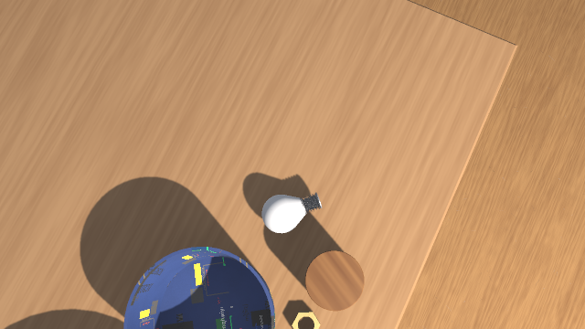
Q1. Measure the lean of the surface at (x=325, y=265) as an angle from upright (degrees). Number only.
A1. 90

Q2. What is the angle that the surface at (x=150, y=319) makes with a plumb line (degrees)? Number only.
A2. 5

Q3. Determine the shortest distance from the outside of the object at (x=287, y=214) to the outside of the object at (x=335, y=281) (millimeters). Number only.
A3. 23

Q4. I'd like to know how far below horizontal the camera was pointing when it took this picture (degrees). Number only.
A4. 79

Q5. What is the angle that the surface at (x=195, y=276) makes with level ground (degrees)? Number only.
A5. 0

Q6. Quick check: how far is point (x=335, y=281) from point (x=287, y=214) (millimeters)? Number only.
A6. 52

